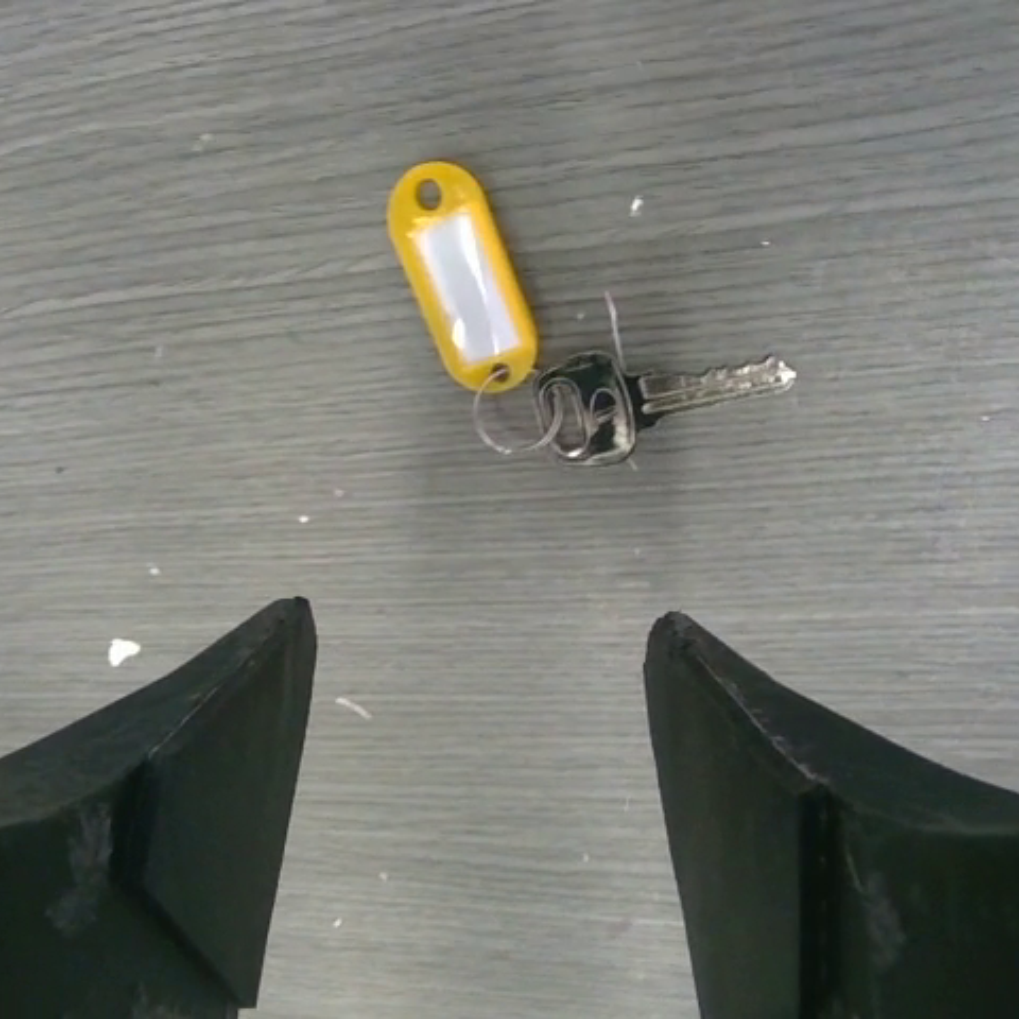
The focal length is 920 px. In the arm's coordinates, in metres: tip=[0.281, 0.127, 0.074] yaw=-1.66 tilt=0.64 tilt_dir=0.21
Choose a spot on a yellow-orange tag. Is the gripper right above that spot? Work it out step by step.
Yellow-orange tag: at (440, 217)
Spot straight below the gripper: (539, 528)
Offset right in the picture ≈ -0.020 m
Offset up in the picture ≈ 0.066 m
Picture right, in the arm's axes = (cos(yaw), sin(yaw)) = (cos(-1.66), sin(-1.66)) = (-0.089, -0.996)
Picture up, in the arm's axes = (-sin(yaw), cos(yaw)) = (0.996, -0.089)
Move = offset right * picture right + offset up * picture up = -0.020 * (-0.089, -0.996) + 0.066 * (0.996, -0.089) = (0.068, 0.014) m
Goal = tip + move = (0.281, 0.127) + (0.068, 0.014) = (0.349, 0.141) m
Length of the move = sqrt(0.068^2 + 0.014^2) = 0.069 m
Lined up (within 0.02 m)? 0.069 >= 0.02, so no
